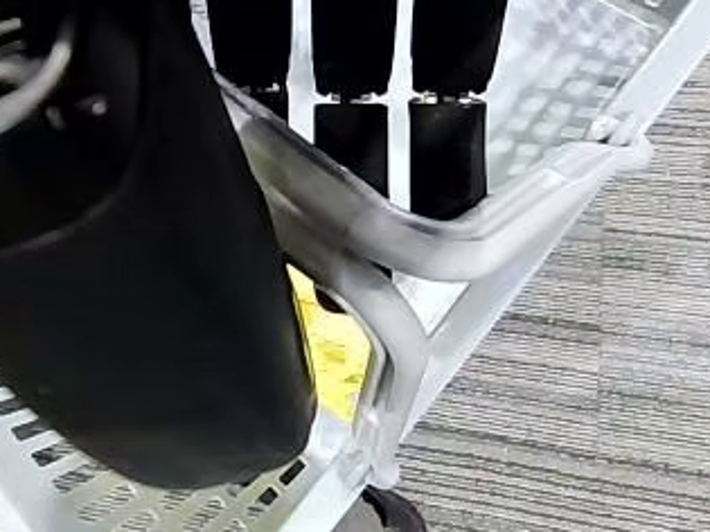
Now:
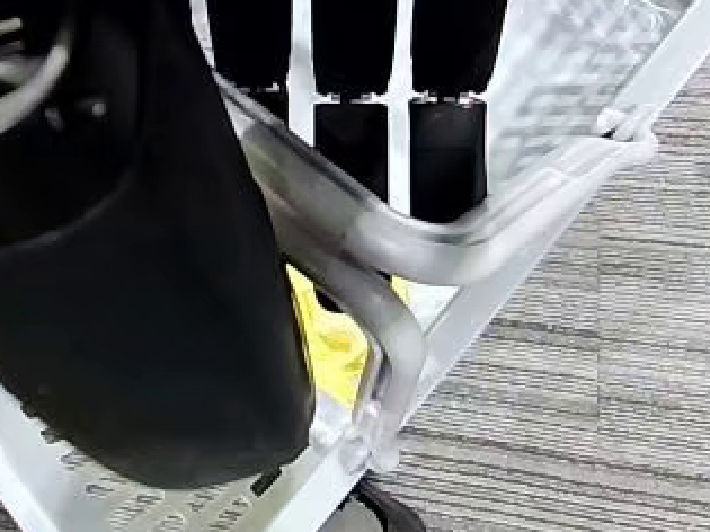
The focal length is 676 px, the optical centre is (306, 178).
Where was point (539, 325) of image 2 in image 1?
[541, 318]
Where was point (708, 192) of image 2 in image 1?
out of view
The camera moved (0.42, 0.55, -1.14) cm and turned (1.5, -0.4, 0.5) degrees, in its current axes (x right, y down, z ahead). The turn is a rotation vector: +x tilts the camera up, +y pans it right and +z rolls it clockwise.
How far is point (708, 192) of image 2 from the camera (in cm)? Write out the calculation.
In image 1: out of view, so can't triangulate
Estimated depth ≈ 59.7 cm
